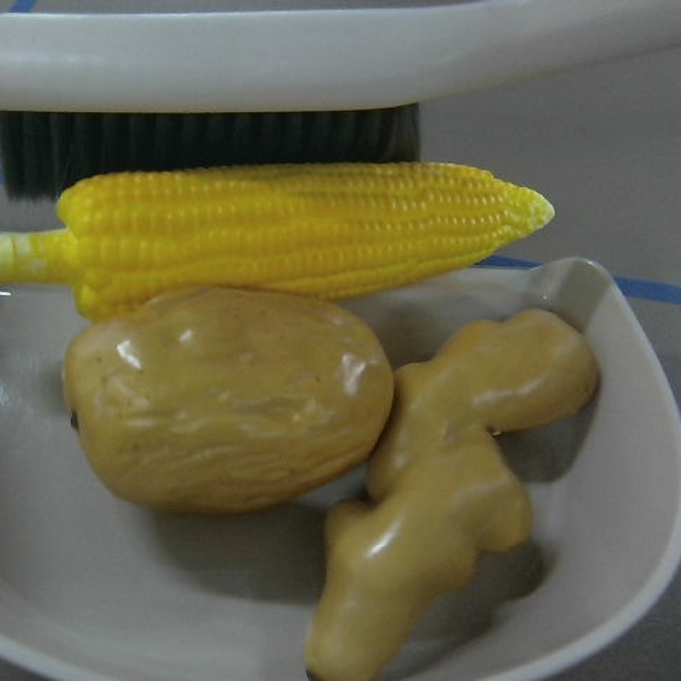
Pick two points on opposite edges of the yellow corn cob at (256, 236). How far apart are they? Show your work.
Real size ~ 3.5 cm
Edges: (250, 166), (261, 287)
Size in pixels = sqrt((261 - 250)**2 + (287 - 166)**2) = 121 px
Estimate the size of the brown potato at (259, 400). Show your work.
Real size ~ 8.8 cm
Edges: (67, 400), (390, 400)
Size in pixels = 390 - 67 = 323 px
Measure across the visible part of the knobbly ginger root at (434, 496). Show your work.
Real size ~ 4.7 cm
Edges: (369, 466), (524, 539)
Size in pixels = sqrt((524 - 369)**2 + (539 - 466)**2) = 171 px
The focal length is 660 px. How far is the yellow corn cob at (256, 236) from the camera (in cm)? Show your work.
Distance = focal length * real size / size in pixels = 660 * 3.5 / 121 = 19.1 cm
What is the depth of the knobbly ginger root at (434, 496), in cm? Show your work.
Distance = focal length * real size / size in pixels = 660 * 4.7 / 171 = 18.1 cm
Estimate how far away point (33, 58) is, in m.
0.158
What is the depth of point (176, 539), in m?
0.195
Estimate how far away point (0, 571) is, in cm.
18.5
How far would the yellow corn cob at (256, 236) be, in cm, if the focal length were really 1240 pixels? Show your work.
Distance = focal length * real size / size in pixels = 1240 * 3.5 / 121 = 35.9 cm
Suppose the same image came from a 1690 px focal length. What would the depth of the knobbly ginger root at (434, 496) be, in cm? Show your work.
Distance = focal length * real size / size in pixels = 1690 * 4.7 / 171 = 46.5 cm
